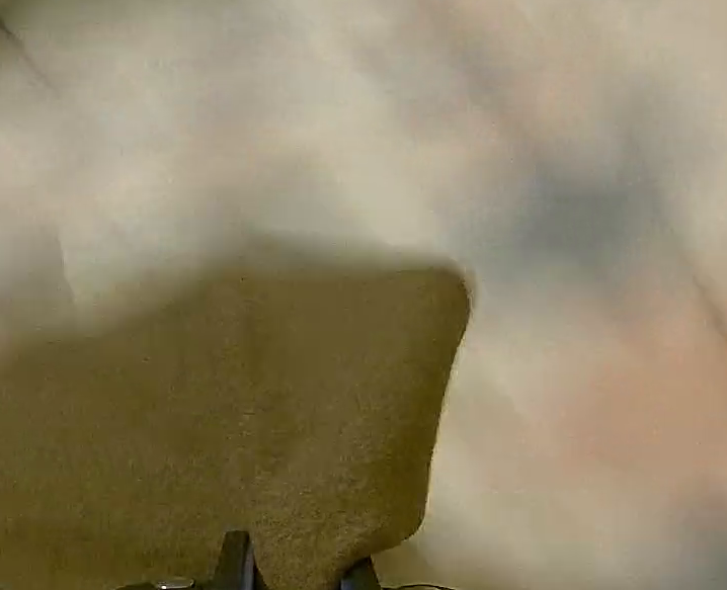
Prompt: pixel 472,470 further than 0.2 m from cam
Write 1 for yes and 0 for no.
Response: 1

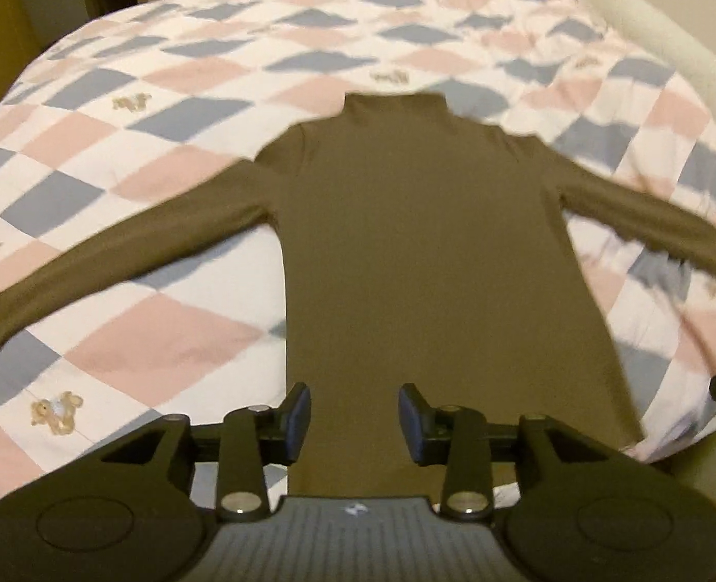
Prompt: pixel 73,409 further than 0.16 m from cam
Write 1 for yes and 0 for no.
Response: 1

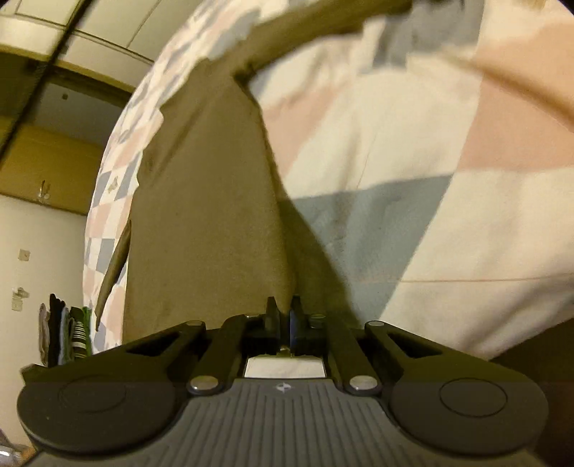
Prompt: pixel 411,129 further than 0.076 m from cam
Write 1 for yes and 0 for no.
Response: 1

